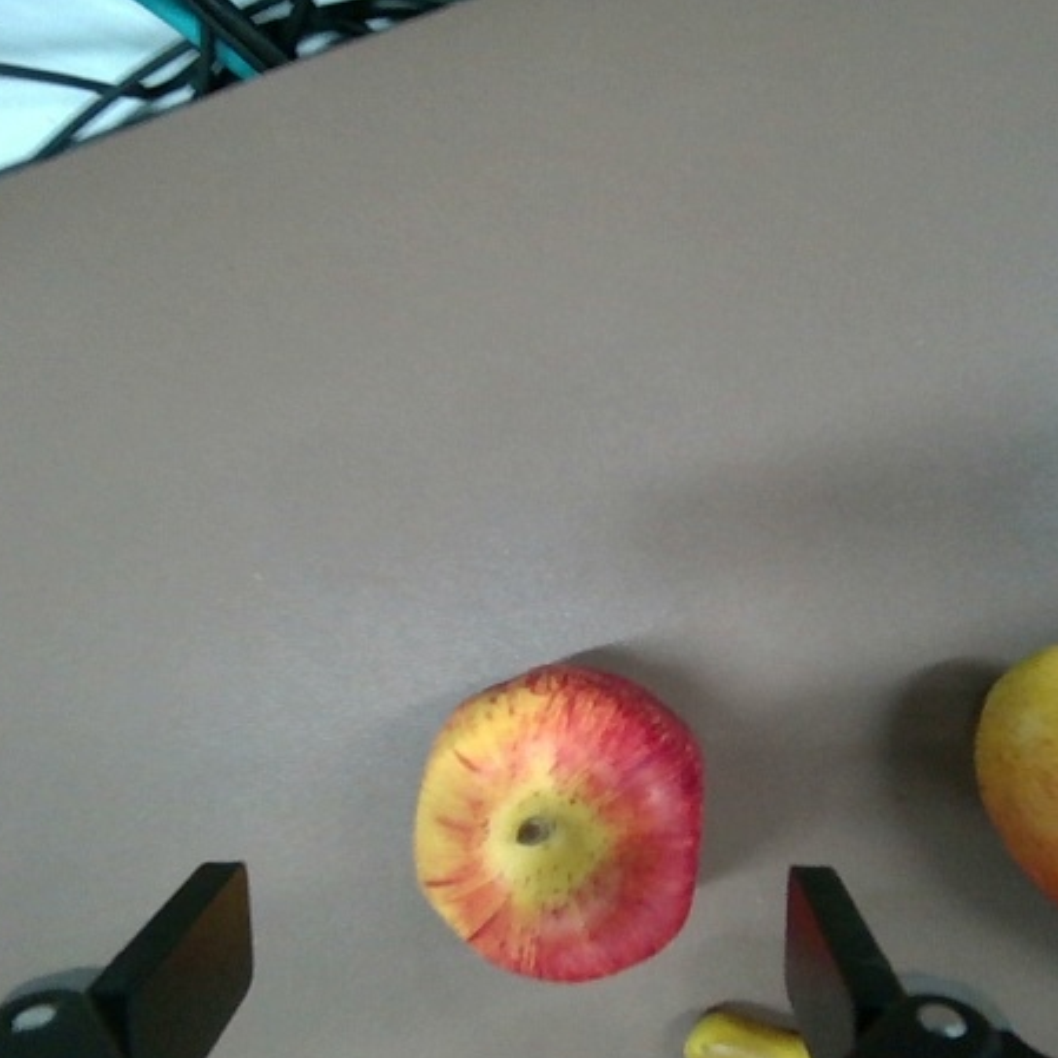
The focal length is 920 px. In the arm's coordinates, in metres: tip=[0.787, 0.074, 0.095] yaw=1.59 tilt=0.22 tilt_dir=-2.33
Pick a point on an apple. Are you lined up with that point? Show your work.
Apple: pixel (561, 823)
Spot straight below the gripper: (553, 867)
Offset right in the picture ≈ 0.002 m
Offset up in the picture ≈ 0.010 m
Picture right, in the arm's axes = (cos(yaw), sin(yaw)) = (cos(1.59), sin(1.59)) = (-0.019, 1.000)
Picture up, in the arm's axes = (-sin(yaw), cos(yaw)) = (-1.000, -0.019)
Move = offset right · picture right + offset up · picture up = 0.002 · (-0.019, 1.000) + 0.010 · (-1.000, -0.019) = (-0.010, 0.002) m
Goal = tip + move = (0.787, 0.074) + (-0.010, 0.002) = (0.777, 0.076) m
Length of the move = √((-0.010)² + 0.002²) = 0.010 m
Lined up (within 0.02 m)? 0.010 < 0.02, so yes
